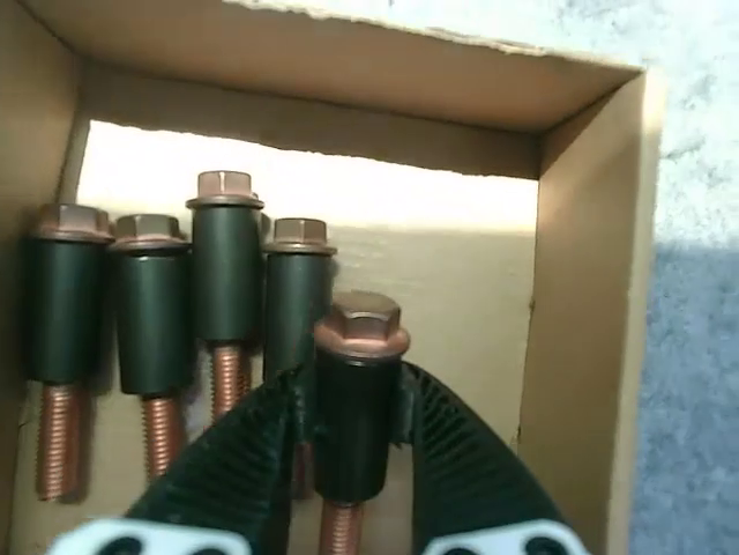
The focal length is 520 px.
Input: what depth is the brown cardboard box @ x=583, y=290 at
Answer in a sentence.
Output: It's 0.138 m away.
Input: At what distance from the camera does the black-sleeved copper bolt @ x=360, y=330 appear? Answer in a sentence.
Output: I'd estimate 0.113 m.
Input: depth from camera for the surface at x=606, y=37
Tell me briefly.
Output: About 0.180 m from the camera.
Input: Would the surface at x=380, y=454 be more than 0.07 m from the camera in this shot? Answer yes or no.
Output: Yes
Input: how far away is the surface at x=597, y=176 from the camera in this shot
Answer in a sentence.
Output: The camera is 0.138 m from the surface at x=597, y=176.
